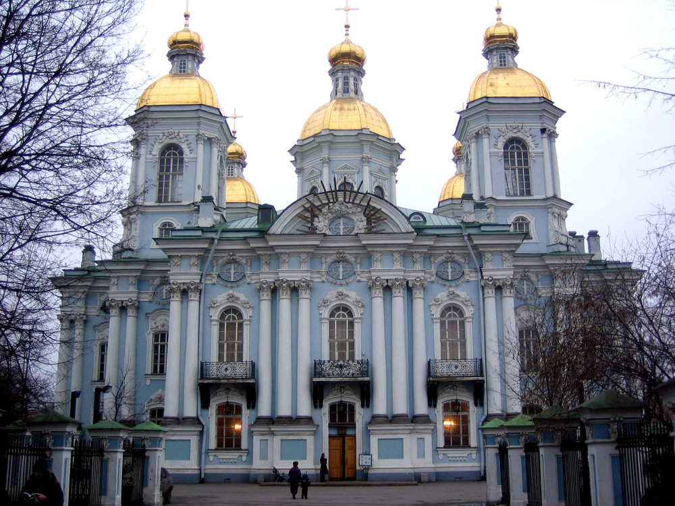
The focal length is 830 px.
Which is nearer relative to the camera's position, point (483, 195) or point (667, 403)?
point (667, 403)

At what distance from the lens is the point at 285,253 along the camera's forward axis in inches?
1276

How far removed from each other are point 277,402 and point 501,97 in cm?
1695

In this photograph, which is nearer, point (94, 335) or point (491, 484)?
point (491, 484)

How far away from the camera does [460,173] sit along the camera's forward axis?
170ft

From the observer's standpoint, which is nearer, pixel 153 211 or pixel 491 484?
pixel 491 484

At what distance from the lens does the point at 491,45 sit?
130ft

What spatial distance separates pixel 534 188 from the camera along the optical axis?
1449 inches

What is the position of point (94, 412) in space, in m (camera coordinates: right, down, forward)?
(-7.93, 5.20, 27.09)

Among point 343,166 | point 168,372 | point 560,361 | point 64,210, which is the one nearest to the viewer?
point 64,210

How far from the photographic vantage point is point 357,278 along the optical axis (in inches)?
1277

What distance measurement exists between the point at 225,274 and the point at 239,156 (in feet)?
80.1

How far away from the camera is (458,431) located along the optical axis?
31.3m

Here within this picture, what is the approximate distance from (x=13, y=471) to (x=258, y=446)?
17718 millimetres

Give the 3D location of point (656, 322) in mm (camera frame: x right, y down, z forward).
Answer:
(7162, 1554, 18672)

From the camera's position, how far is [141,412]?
109ft

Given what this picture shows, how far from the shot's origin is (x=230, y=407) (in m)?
31.9

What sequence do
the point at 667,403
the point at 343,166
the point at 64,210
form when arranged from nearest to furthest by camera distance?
the point at 667,403 < the point at 64,210 < the point at 343,166

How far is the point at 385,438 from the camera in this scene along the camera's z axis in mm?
30469

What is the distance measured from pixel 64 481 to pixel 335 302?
59.6 ft

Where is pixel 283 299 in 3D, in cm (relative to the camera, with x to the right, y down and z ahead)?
(-210, 181, 3212)

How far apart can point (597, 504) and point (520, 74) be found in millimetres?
28763

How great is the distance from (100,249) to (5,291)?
1.71 metres
